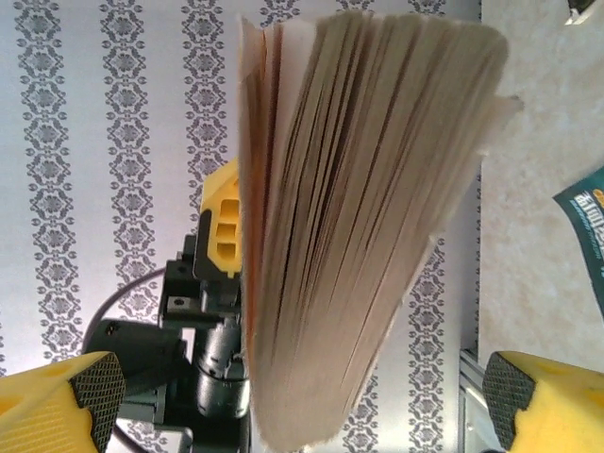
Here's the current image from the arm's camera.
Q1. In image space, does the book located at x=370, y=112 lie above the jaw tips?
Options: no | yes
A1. yes

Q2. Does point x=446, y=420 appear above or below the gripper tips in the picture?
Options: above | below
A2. below

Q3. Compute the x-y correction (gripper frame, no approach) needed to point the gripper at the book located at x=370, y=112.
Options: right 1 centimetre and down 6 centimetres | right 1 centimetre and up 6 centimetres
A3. right 1 centimetre and up 6 centimetres

